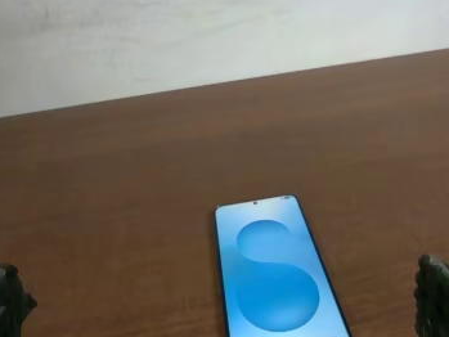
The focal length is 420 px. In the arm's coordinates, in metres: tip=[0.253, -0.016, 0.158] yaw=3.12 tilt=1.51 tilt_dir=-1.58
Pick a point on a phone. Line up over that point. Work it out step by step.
Phone: at (287, 327)
Where the gripper would land: below the image
Offset right in the image ~ 0.024 m
Offset up in the image ~ 0.107 m
Image right, in the arm's axes = (cos(yaw), sin(yaw)) = (cos(3.12), sin(3.12)) = (-1.000, 0.022)
Image up, in the arm's axes = (-sin(yaw), cos(yaw)) = (-0.022, -1.000)
Move = offset right * image right + offset up * image up = 0.024 * (-1.000, 0.022) + 0.107 * (-0.022, -1.000) = (-0.026, -0.106) m
Target = tip + move = (0.253, -0.016) + (-0.026, -0.106) = (0.227, -0.122) m
Distance to move = sqrt((-0.026)**2 + (-0.106)**2) = 0.109 m
Lined up to begin with (within 0.02 m)? 0.109 >= 0.02, so no
